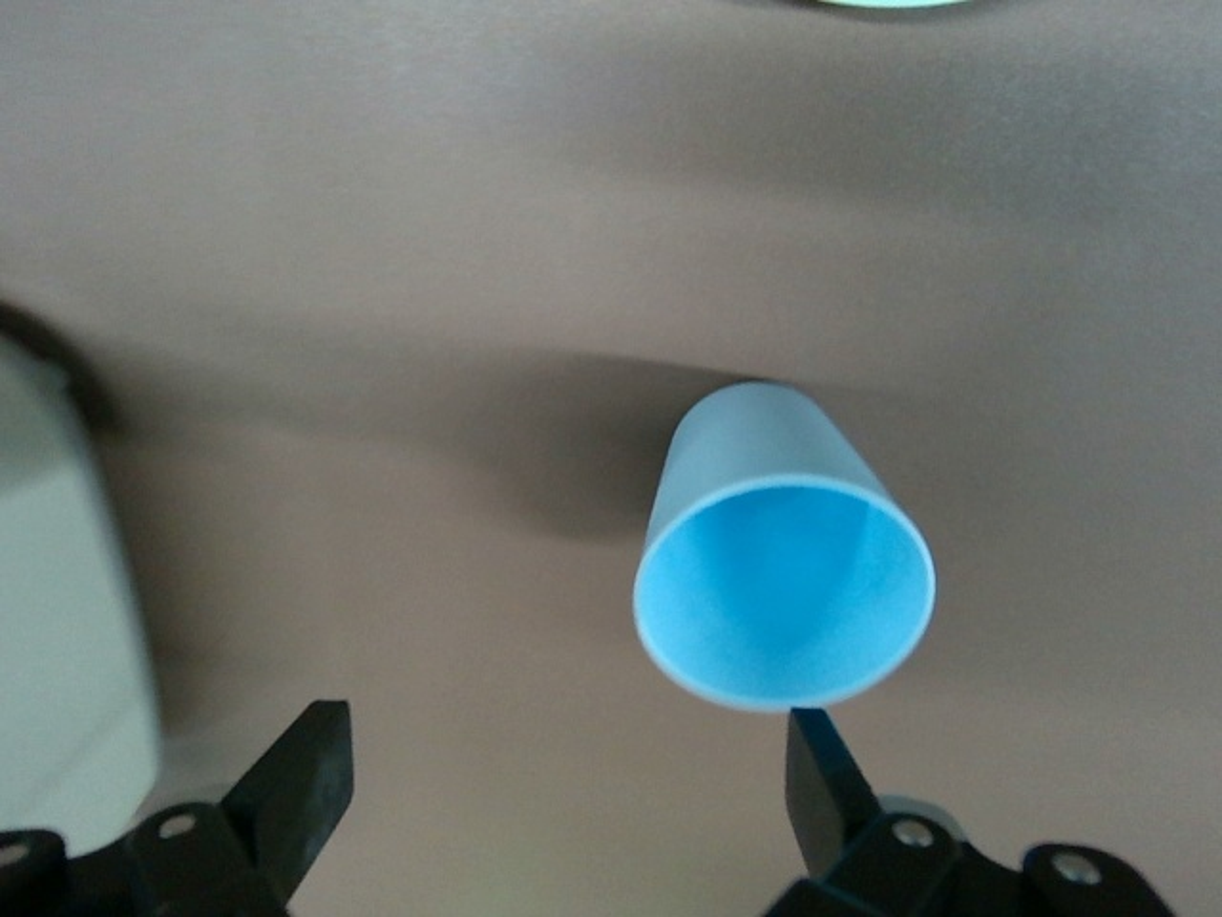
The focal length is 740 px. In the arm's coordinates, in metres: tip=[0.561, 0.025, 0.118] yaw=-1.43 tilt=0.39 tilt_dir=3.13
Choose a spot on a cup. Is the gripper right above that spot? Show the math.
Cup: pixel (783, 593)
Going straight down, the gripper lands at: (606, 488)
Gap right in the picture ≈ 0.059 m
Gap up in the picture ≈ -0.015 m
Picture right, in the arm's axes = (cos(yaw), sin(yaw)) = (cos(-1.43), sin(-1.43)) = (0.140, -0.990)
Picture up, in the arm's axes = (-sin(yaw), cos(yaw)) = (0.990, 0.140)
Move = gap right × picture right + gap up × picture up = 0.059 × (0.140, -0.990) + (-0.015) × (0.990, 0.140) = (-0.007, -0.061) m
New position = tip + move = (0.561, 0.025) + (-0.007, -0.061) = (0.554, -0.036) m
Length of the move = √((-0.007)² + (-0.061)²) = 0.061 m
Lined up (within 0.02 m)? 0.061 ≥ 0.02, so no
